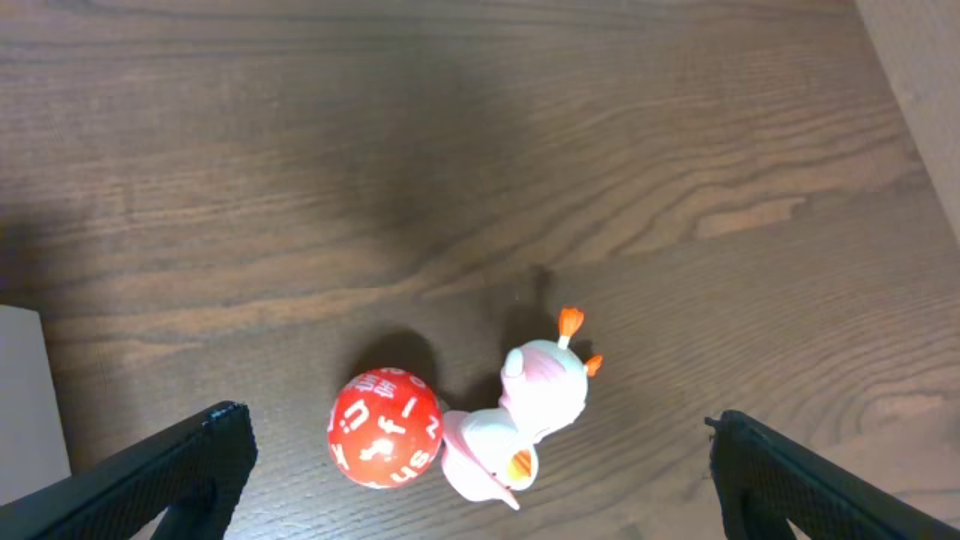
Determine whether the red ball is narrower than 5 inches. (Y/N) Y
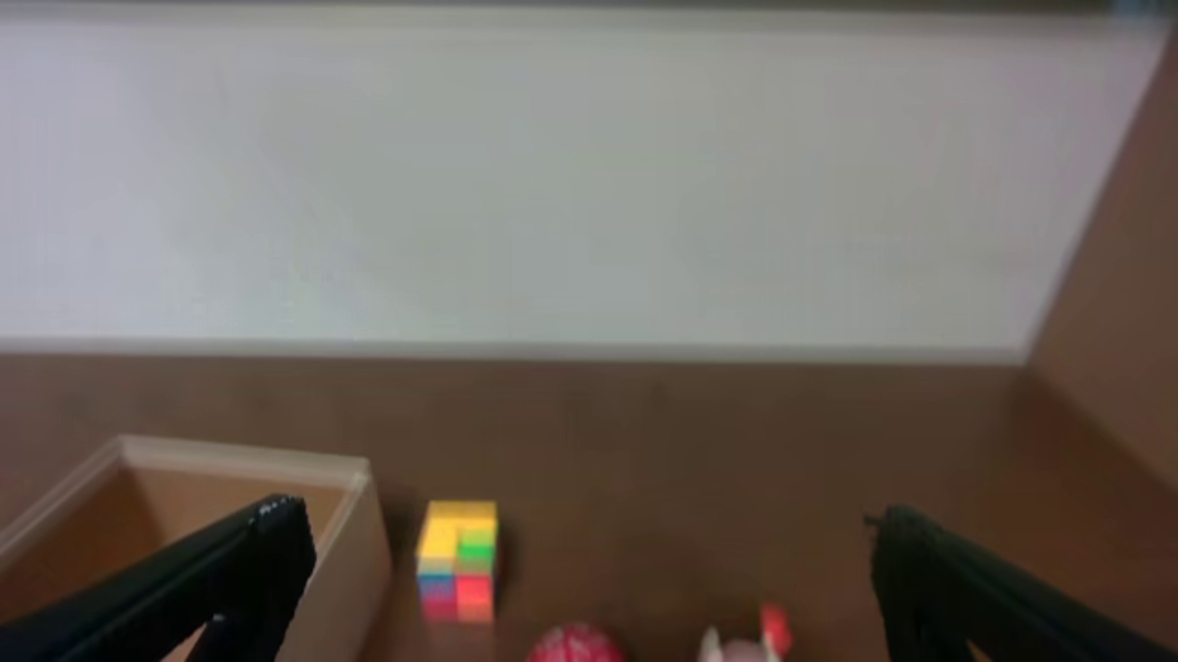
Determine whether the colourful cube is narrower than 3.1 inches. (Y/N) Y
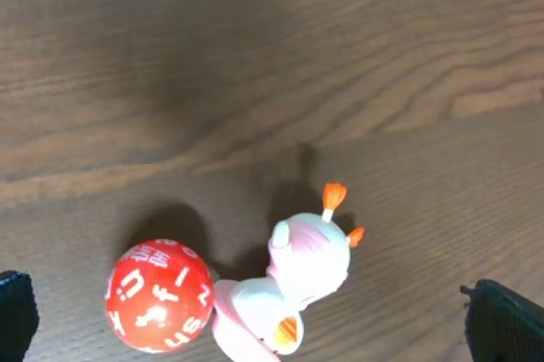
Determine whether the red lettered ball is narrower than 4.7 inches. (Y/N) Y
